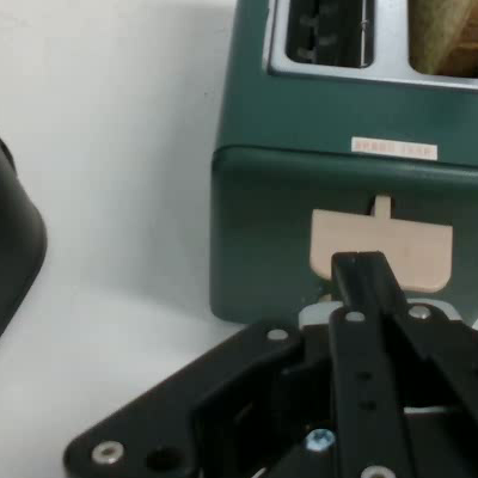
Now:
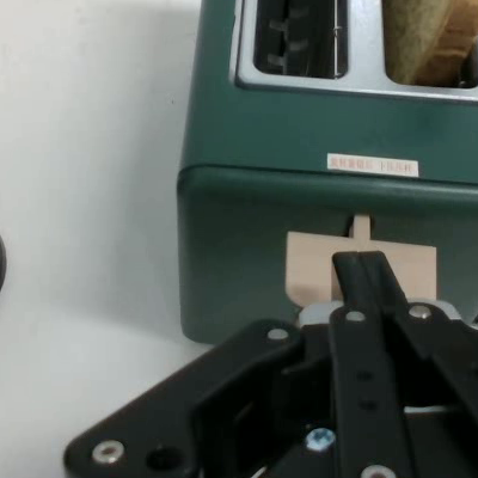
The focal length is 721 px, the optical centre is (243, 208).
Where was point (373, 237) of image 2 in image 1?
[393, 216]
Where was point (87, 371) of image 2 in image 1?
[121, 344]
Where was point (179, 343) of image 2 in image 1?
[208, 322]
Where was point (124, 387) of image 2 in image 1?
[155, 361]
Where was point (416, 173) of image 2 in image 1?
[435, 157]
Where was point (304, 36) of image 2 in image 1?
[333, 31]
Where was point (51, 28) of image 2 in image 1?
[91, 22]
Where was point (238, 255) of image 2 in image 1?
[266, 233]
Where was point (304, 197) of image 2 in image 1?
[329, 177]
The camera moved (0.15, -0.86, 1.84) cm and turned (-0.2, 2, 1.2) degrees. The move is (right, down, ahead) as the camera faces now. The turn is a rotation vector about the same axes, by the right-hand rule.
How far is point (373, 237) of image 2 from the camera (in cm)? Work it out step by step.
In image 1: (393, 216)
Lens distortion: small
Without the rotation = (393, 216) rotated by (0.2, -2, -1.2) degrees = (367, 211)
Disparity in y = 211 - 237 = -26 px
Pixels from centre = 211 - 208 = 3 px
Depth = (focal length * move down - pixels from centre * move ahead) / disparity = (721 * (-0.86) - 3 * 1.84) / (-26) = (-620.06 - 5.52) / (-26) = -625.58 / (-26) = 24.1 cm
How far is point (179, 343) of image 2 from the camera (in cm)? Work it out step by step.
In image 1: (208, 322)
Lens distortion: small
Without the rotation = (208, 322) rotated by (0.2, -2, -1.2) degrees = (185, 321)
Disparity in y = 321 - 343 = -22 px
Pixels from centre = 321 - 208 = 113 px
Depth = (focal length * move down - pixels from centre * move ahead) / disparity = (721 * (-0.86) - 113 * 1.84) / (-22) = (-620.06 - 207.92) / (-22) = -827.98 / (-22) = 37.6 cm
